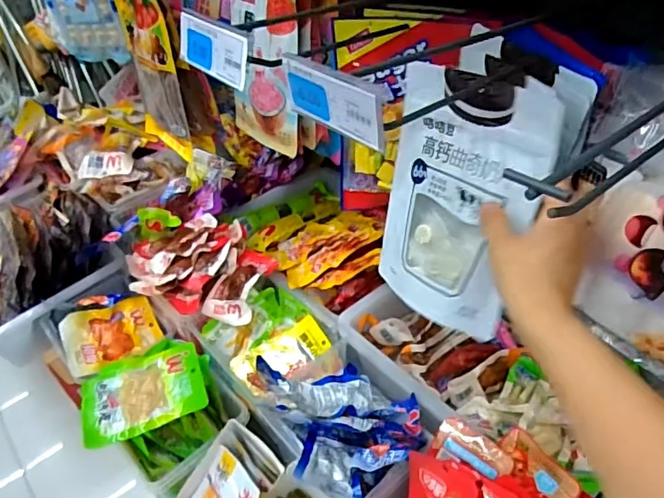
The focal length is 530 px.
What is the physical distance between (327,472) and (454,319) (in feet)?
0.68

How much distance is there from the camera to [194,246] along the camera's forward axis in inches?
31.85

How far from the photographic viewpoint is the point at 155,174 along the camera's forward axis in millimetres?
1087

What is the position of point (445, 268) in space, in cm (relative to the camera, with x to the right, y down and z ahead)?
(11.0, 2.0, 51.3)

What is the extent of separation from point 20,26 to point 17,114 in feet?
1.65

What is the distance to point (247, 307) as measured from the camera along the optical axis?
0.75 metres

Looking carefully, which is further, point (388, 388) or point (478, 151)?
point (388, 388)

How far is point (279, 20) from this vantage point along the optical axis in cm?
61.3

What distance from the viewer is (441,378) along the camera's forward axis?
710 millimetres

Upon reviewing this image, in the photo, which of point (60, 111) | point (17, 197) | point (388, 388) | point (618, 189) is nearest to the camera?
point (618, 189)

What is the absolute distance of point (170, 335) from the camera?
0.81m

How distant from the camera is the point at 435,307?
526 millimetres

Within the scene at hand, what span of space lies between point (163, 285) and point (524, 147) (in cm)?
53.6

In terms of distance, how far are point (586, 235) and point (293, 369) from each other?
42.7 cm

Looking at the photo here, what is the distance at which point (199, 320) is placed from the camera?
29.51 inches

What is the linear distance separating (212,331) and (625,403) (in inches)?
22.86

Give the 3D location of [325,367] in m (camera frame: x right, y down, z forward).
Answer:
(-0.010, 0.167, 0.739)

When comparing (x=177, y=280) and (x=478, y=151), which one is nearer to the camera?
(x=478, y=151)

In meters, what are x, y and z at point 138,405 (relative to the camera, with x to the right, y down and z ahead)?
(-0.247, 0.199, 0.661)

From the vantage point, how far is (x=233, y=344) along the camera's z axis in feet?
2.51

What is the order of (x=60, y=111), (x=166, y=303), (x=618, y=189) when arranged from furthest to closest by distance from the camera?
(x=60, y=111)
(x=166, y=303)
(x=618, y=189)

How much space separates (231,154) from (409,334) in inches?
26.03

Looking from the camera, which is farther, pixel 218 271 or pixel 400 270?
pixel 218 271
